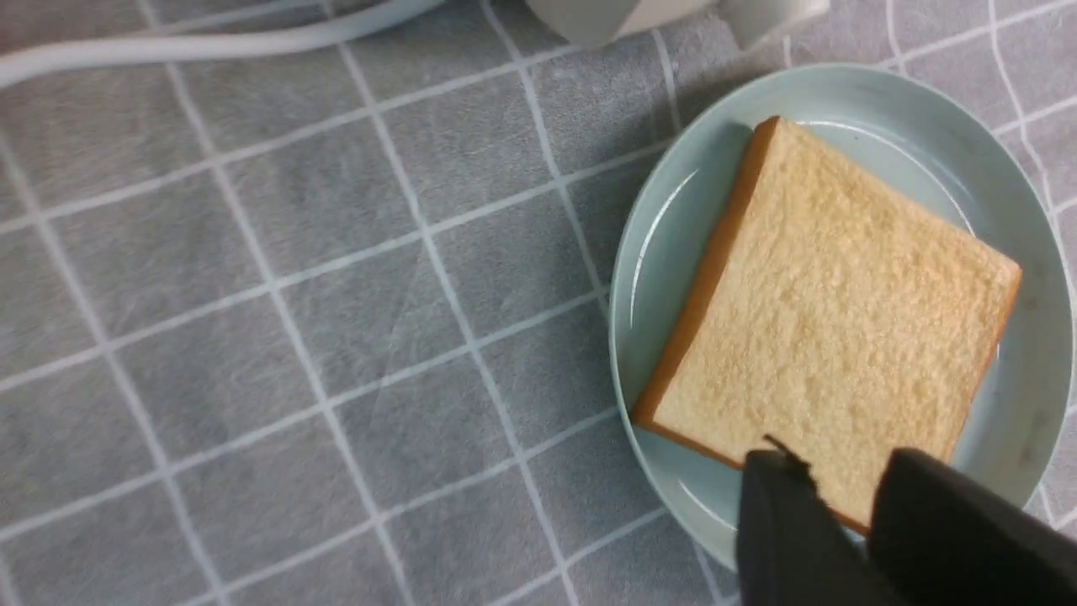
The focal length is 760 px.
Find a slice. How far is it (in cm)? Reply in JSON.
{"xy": [834, 312], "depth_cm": 24.6}
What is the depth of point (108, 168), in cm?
20.1
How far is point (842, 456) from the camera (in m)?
0.244
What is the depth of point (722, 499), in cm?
25.7
